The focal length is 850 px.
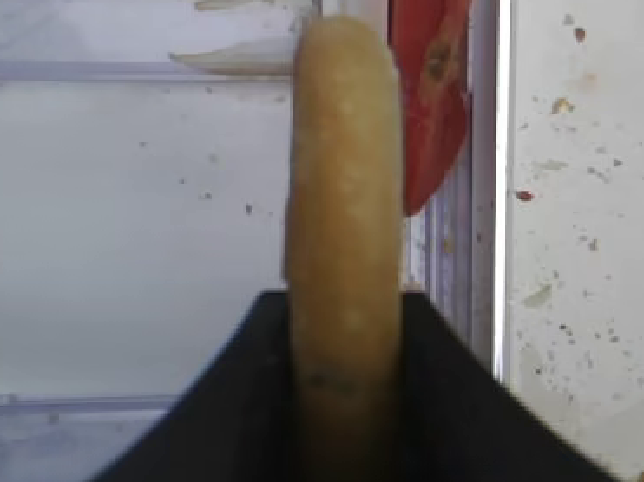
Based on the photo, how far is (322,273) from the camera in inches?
3.75

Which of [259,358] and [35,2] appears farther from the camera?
[35,2]

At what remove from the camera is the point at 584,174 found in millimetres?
274

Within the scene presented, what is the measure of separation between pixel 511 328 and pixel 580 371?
28 millimetres

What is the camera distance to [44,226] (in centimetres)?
27.6

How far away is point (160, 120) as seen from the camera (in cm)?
27.0

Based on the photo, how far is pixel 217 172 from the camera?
0.898ft

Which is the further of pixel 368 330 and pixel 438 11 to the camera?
pixel 438 11

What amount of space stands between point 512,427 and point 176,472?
31 mm

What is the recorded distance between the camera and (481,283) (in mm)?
280

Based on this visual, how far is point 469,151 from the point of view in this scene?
264mm

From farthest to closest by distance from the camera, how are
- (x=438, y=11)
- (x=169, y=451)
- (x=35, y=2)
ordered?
(x=35, y=2)
(x=438, y=11)
(x=169, y=451)

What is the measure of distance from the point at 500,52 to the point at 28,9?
14.7cm

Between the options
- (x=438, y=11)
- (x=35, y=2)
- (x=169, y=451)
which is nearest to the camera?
(x=169, y=451)

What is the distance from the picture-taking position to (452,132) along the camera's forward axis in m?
0.240

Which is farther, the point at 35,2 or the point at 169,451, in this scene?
the point at 35,2

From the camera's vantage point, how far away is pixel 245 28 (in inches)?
10.43

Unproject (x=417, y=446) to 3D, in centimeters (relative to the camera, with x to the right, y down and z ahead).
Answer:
(1.0, 2.1, 9.1)

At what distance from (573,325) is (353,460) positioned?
20.0cm

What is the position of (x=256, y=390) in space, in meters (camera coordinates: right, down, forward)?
(-0.007, 0.015, 0.091)

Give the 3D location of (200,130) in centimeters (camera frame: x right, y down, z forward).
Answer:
(-3.9, -3.5, 27.1)

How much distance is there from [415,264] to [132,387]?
0.331 ft

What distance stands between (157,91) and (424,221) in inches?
3.77
